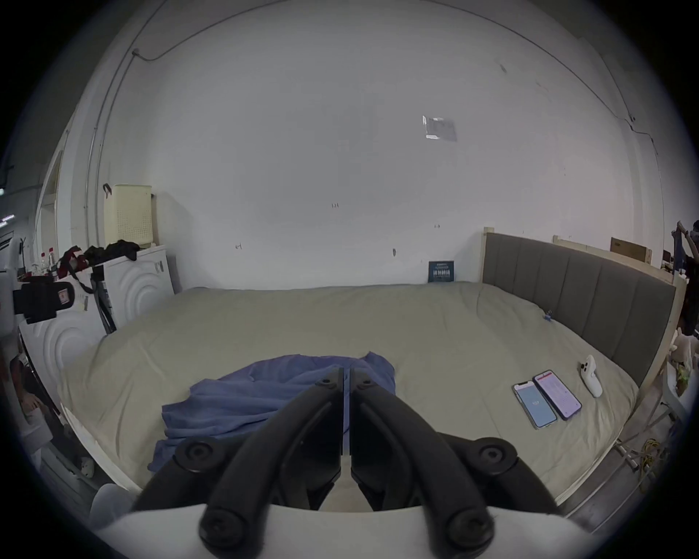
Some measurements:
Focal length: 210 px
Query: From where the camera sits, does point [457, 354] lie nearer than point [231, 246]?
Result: Yes
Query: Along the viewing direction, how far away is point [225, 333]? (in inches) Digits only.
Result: 25.5
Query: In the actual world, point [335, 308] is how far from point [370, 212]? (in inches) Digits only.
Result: 23.5
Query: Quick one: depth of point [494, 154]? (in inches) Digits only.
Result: 38.9
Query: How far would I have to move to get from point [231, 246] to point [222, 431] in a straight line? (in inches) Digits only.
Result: 45.8
